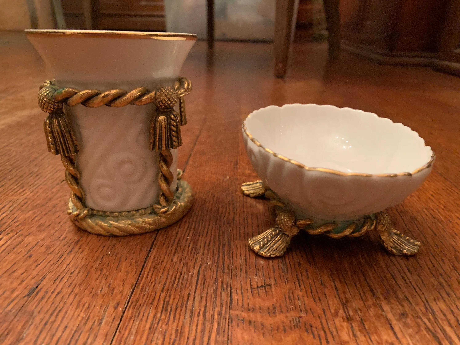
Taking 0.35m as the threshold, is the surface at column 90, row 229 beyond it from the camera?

No.

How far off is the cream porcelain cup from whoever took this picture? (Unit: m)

0.246

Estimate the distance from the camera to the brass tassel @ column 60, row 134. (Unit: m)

0.239

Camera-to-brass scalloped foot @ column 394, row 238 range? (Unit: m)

0.255

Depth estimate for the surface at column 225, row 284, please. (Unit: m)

0.230

